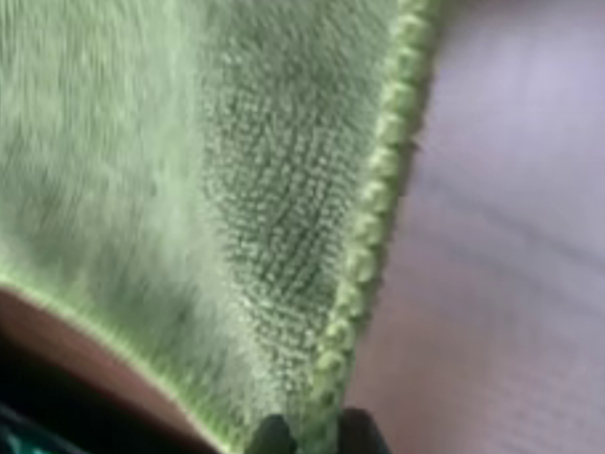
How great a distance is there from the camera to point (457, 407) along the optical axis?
0.218 meters

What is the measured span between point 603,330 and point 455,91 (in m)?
0.059

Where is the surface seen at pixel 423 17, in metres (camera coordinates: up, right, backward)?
(0.024, 0.014, -0.097)

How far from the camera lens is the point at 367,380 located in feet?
0.759

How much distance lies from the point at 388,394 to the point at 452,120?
0.088 m

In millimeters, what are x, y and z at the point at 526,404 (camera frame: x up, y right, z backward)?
(-41, 52, -203)

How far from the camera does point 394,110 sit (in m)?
0.094

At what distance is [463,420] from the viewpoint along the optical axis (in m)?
0.219

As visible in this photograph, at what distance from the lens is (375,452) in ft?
0.274

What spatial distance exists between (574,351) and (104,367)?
0.181 metres

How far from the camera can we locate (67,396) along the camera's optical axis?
33.4 cm

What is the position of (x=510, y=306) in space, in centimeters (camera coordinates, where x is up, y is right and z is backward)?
(-1.7, 4.5, -18.9)

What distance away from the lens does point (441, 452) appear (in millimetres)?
231

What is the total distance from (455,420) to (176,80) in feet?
0.362

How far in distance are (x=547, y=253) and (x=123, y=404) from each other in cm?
19.3

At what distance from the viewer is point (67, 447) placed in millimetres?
317

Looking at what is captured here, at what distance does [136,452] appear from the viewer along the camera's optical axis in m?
0.311
